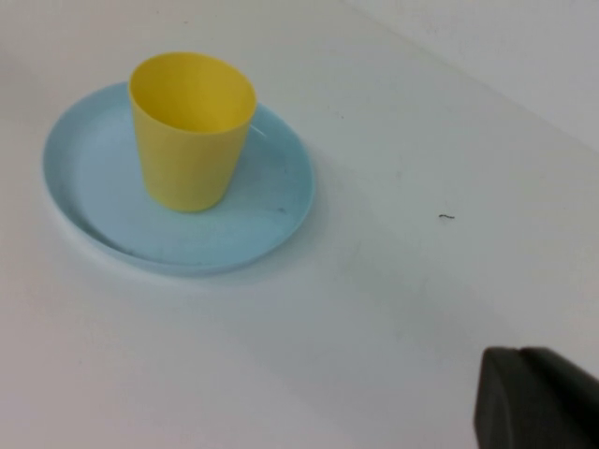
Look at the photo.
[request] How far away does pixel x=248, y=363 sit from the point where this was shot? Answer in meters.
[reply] That's 0.348 m.
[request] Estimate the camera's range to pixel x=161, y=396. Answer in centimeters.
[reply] Depth: 32.5 cm.
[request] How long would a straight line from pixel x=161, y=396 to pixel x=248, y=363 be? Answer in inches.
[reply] Approximately 2.2 in.
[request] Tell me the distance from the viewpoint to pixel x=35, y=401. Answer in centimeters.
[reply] Around 30.8 cm.
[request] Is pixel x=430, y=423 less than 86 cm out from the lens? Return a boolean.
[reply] true
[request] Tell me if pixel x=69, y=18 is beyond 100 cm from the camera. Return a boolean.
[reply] false
